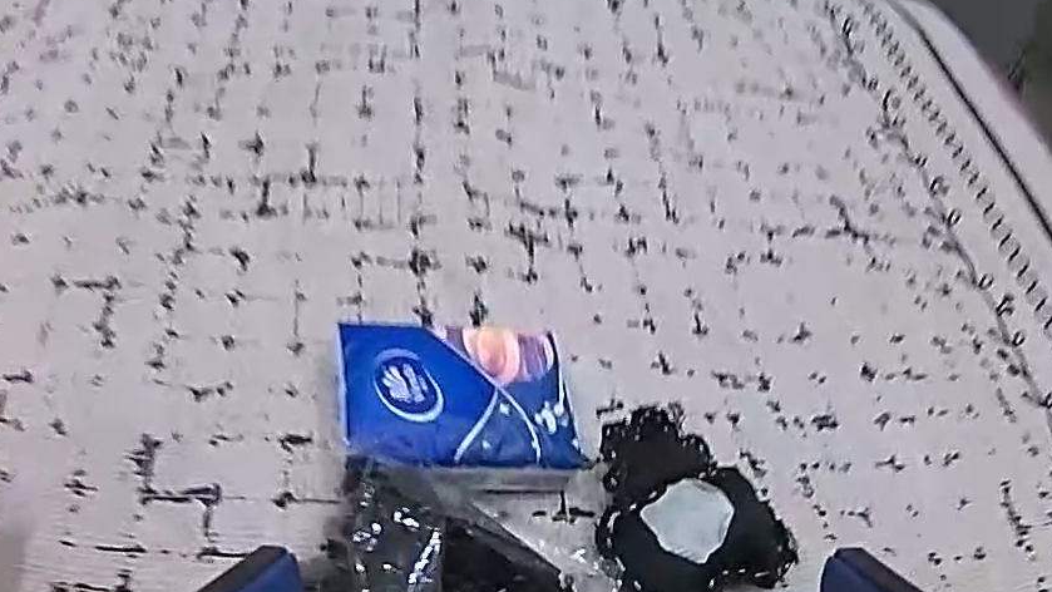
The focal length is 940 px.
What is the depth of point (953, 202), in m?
0.43
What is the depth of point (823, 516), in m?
0.29
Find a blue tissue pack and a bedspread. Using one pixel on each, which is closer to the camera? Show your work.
Blue tissue pack: pixel (425, 396), depth: about 26.8 cm
Bedspread: pixel (119, 147), depth: about 33.5 cm
Compare the depths: 26.8 < 33.5
Closer to the camera: blue tissue pack
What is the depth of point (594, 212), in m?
0.37
